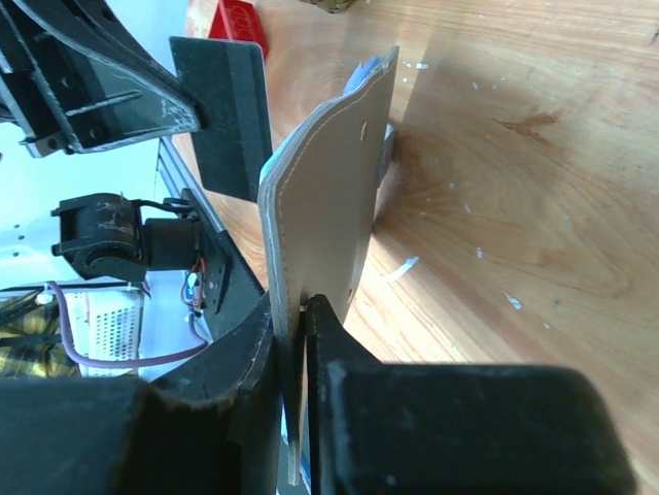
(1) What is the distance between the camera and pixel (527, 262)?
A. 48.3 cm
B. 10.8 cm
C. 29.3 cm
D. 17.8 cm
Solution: D
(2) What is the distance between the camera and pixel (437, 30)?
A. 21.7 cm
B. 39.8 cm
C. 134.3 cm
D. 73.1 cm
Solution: A
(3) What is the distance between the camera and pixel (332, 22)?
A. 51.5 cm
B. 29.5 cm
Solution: B
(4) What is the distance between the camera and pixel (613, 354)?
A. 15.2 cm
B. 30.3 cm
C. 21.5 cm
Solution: A
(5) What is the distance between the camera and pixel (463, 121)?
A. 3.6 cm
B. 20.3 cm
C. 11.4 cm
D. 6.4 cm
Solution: B
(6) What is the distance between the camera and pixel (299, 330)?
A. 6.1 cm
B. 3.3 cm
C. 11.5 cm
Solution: C
